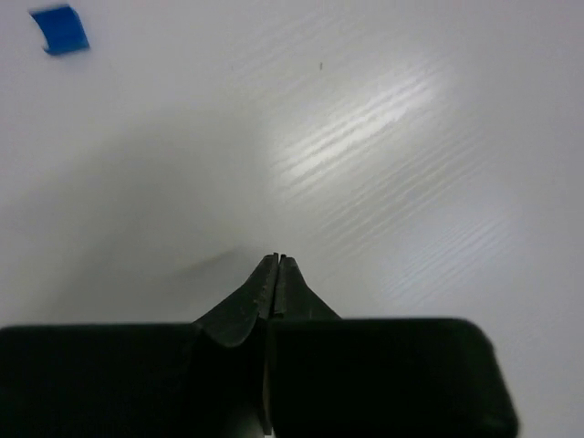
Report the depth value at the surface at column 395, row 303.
19.6 centimeters
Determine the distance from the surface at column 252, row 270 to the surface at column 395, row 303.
8.1 centimeters
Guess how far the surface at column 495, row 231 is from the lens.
19.8 centimeters
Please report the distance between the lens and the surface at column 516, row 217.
19.8 centimeters
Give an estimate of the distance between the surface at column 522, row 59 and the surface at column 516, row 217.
8.4 centimeters
